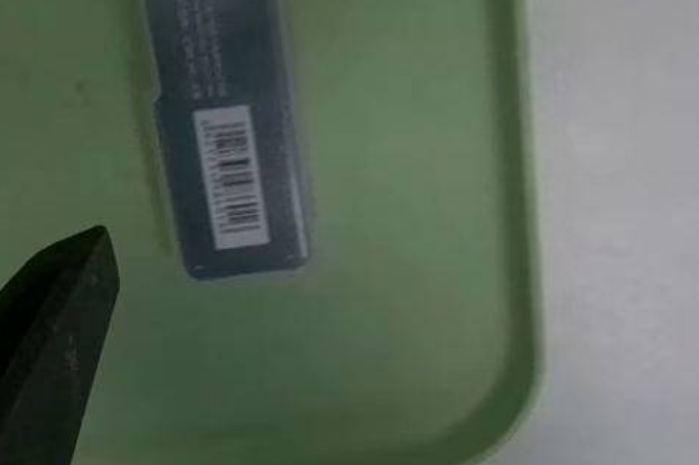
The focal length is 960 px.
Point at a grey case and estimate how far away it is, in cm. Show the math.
Position in the image: (212, 64)
Edges: (145, 25), (280, 8)
Size in pixels = √((280 − 145)² + (25 − 8)²) = 136 px
Physical size ≈ 3.1 cm
Distance from the camera = focal length × physical size / size in pixels = 960 × 3.1 / 136 = 21.9 cm
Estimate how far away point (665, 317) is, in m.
0.28
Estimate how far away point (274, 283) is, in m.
0.26
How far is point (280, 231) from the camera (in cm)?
23.9
